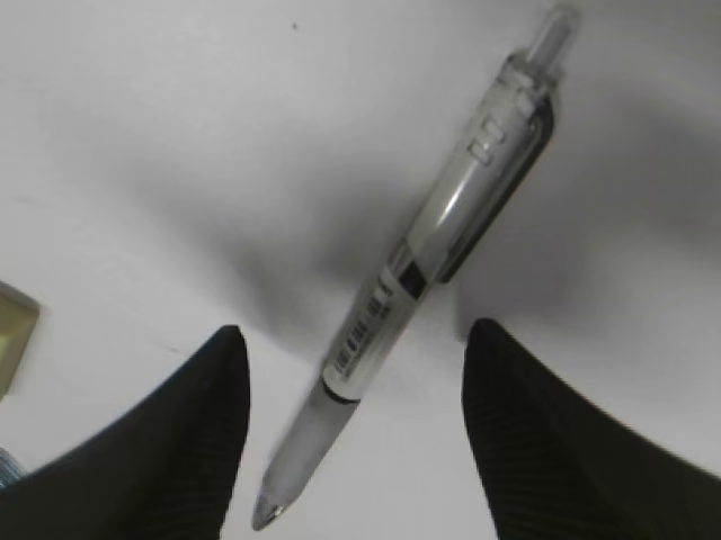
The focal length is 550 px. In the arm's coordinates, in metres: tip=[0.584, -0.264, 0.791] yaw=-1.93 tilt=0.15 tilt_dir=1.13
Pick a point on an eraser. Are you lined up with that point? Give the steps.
Eraser: at (14, 326)
Where the gripper would land: (361, 348)
Error right in the image ~ -0.084 m
Error up in the image ~ 0.001 m
Image right, in the arm's axes = (cos(yaw), sin(yaw)) = (cos(-1.93), sin(-1.93)) = (-0.352, -0.936)
Image up, in the arm's axes = (-sin(yaw), cos(yaw)) = (0.936, -0.352)
Move = error right * image right + error up * image up = -0.084 * (-0.352, -0.936) + 0.001 * (0.936, -0.352) = (0.031, 0.078) m
New position = tip + move = (0.584, -0.264) + (0.031, 0.078) = (0.615, -0.186) m
Distance to move = sqrt(0.031**2 + 0.078**2) = 0.084 m
Lined up (within 0.02 m)? 0.084 >= 0.02, so no
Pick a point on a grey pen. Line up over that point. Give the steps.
Grey pen: at (417, 271)
Where the gripper would land: (361, 348)
Error right in the image ~ 0.012 m
Error up in the image ~ 0.019 m
Image right, in the arm's axes = (cos(yaw), sin(yaw)) = (cos(-1.93), sin(-1.93)) = (-0.352, -0.936)
Image up, in the arm's axes = (-sin(yaw), cos(yaw)) = (0.936, -0.352)
Move = error right * image right + error up * image up = 0.012 * (-0.352, -0.936) + 0.019 * (0.936, -0.352) = (0.014, -0.018) m
New position = tip + move = (0.584, -0.264) + (0.014, -0.018) = (0.598, -0.282) m
Distance to move = sqrt(0.014**2 + (-0.018)**2) = 0.023 m
Lined up before moving (within 0.02 m)? 0.023 >= 0.02, so no
